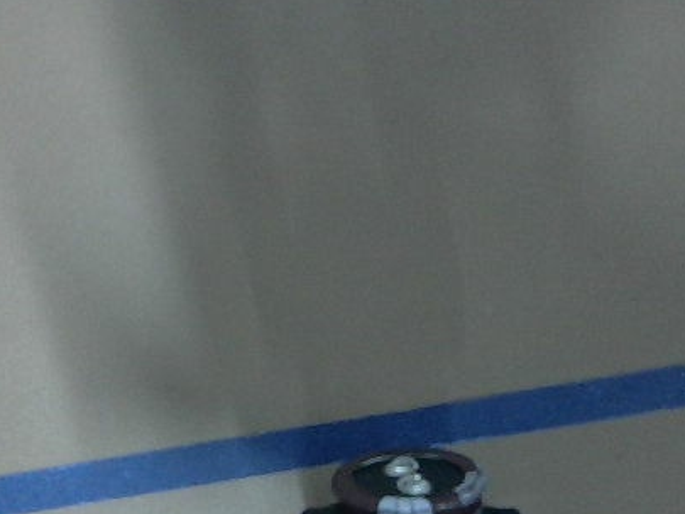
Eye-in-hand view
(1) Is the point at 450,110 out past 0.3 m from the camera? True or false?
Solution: false
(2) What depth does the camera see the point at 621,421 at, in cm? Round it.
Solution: Looks like 18 cm.
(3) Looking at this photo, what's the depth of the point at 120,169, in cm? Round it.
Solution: 18 cm from the camera.
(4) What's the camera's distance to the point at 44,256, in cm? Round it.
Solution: Close to 18 cm.
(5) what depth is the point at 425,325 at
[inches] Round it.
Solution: It's 7 in away.
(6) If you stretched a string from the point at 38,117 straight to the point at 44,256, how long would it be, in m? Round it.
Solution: Just about 0.03 m.
